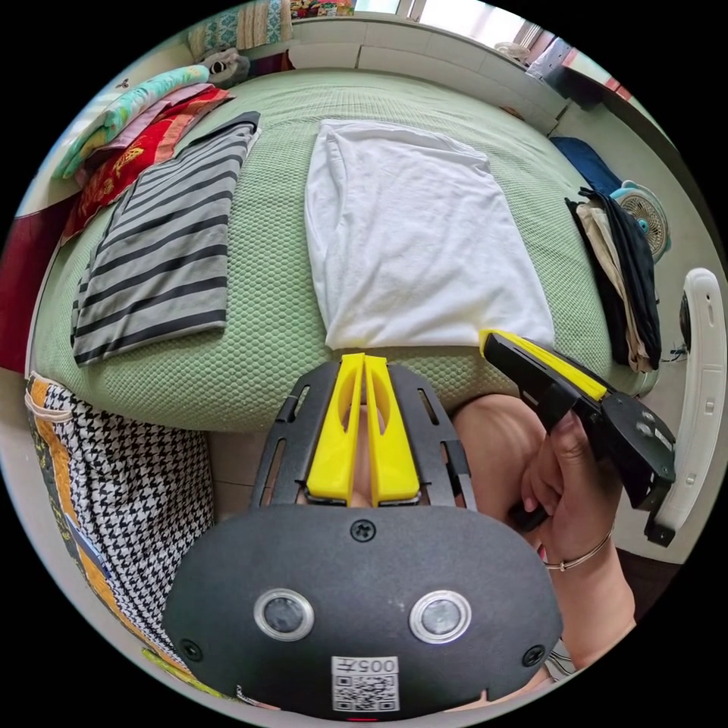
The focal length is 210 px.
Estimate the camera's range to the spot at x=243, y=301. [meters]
Seen from the camera, the spot at x=243, y=301 lies at a depth of 0.187 m.
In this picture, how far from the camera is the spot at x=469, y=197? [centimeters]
The spot at x=469, y=197 is at a depth of 22.9 cm.
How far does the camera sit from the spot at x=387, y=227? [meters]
The distance between the lens and the spot at x=387, y=227 is 0.189 m.
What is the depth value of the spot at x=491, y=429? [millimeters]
The spot at x=491, y=429 has a depth from the camera of 171 mm.
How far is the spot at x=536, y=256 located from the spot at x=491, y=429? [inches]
The straight-line distance between the spot at x=536, y=256 and the spot at x=491, y=429 is 11.2 in.
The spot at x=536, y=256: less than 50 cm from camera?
Yep.
